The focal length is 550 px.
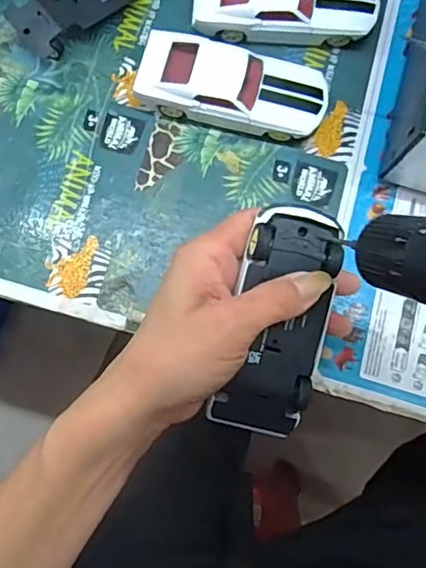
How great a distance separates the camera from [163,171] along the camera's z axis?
37.8 centimetres

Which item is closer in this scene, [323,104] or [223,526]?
[323,104]

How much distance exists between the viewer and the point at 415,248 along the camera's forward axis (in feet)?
0.696

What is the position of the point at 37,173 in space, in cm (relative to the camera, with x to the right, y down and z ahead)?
(-12.5, -7.8, 37.4)

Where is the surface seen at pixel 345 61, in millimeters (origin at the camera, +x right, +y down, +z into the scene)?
(98, -164, 395)

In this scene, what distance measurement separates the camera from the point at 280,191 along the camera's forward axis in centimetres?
37.9

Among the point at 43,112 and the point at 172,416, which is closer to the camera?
the point at 172,416

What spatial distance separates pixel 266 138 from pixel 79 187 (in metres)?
0.137

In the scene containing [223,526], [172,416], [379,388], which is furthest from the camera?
[223,526]

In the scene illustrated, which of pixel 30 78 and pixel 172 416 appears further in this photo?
pixel 30 78

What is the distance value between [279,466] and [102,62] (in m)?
0.830

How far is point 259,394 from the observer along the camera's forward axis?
12.40 inches

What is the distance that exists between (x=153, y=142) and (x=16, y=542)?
0.259 m

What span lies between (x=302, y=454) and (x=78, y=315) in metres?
0.778

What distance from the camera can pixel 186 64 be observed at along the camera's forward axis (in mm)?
359

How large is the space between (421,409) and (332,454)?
2.278 ft

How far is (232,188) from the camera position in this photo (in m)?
0.376

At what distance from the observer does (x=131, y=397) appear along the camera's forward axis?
0.287 meters

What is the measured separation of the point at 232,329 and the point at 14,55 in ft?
0.895

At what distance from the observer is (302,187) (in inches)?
14.96

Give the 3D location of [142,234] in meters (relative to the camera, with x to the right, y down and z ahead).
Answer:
(-0.048, -0.034, 0.371)

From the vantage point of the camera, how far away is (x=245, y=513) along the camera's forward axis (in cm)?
55.3

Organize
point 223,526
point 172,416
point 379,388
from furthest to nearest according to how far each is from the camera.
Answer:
1. point 223,526
2. point 379,388
3. point 172,416
